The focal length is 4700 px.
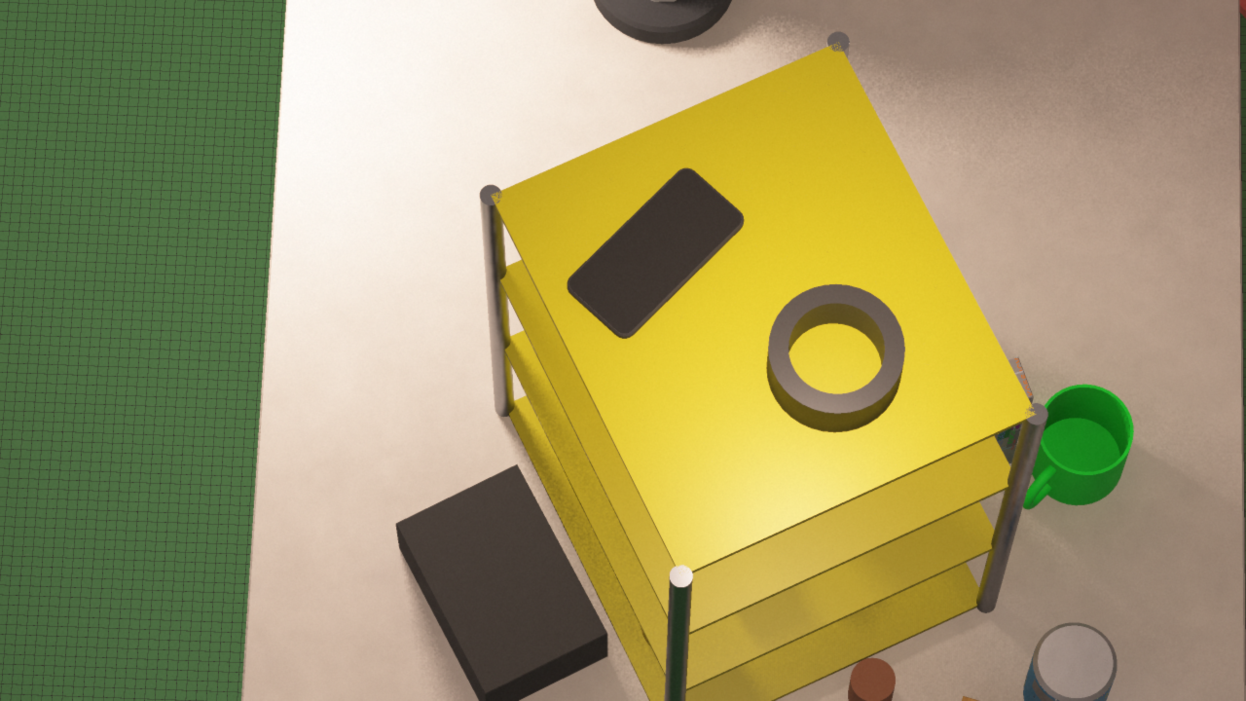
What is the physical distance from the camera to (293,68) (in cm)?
441.2

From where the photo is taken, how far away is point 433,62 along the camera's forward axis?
4415 mm

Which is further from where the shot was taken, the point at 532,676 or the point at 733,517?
the point at 532,676

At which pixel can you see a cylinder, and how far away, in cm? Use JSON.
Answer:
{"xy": [871, 681], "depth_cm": 416.2}

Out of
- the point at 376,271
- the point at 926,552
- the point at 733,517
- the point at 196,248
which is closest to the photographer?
the point at 733,517

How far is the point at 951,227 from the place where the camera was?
171.70 inches

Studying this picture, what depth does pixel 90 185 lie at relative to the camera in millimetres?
5147

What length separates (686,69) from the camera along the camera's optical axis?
14.479ft

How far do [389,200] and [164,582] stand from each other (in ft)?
2.578

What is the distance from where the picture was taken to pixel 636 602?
159.43 inches

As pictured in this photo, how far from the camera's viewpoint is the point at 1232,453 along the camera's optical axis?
4288mm

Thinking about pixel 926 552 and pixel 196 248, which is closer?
pixel 926 552

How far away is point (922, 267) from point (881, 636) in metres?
0.551

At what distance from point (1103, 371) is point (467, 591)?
24.77 inches

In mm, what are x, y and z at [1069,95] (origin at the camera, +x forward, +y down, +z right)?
(4405, -239, 419)

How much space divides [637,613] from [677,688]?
10.1 centimetres

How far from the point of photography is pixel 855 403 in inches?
145.16

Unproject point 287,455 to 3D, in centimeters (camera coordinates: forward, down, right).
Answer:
(428.6, 9.6, -30.6)
